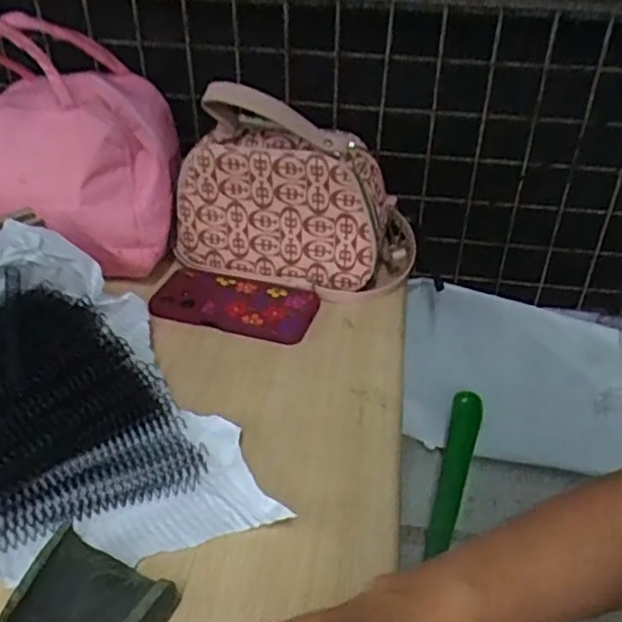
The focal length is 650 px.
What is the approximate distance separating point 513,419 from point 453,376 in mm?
103

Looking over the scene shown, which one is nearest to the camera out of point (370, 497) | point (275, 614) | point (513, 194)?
point (275, 614)

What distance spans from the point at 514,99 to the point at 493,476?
539 millimetres

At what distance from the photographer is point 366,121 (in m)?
0.777

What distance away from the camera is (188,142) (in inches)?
30.88

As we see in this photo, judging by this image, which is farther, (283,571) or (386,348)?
(386,348)

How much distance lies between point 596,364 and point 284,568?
1.946ft

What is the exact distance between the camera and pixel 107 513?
0.477 meters

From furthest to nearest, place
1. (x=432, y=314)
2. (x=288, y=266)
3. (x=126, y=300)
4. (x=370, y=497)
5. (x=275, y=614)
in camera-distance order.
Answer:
(x=432, y=314) > (x=288, y=266) > (x=126, y=300) > (x=370, y=497) > (x=275, y=614)

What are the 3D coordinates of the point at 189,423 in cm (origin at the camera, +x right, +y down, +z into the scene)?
(-10.2, 9.4, 54.3)

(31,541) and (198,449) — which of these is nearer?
(31,541)

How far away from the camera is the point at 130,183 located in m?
0.666

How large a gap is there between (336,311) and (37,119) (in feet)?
1.142

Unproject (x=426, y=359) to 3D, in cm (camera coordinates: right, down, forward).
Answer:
(16.2, 6.7, 90.6)

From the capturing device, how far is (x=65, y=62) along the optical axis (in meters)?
0.670

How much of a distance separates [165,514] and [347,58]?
51.2 cm

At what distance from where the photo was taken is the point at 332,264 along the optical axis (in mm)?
693

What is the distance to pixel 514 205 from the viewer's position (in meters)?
0.802

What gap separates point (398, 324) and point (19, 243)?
36.8cm

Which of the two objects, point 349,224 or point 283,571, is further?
point 349,224

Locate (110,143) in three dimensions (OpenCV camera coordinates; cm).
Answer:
(-19.2, -16.1, 62.1)

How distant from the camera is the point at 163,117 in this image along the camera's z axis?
68.3 centimetres

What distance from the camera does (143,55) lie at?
738 mm
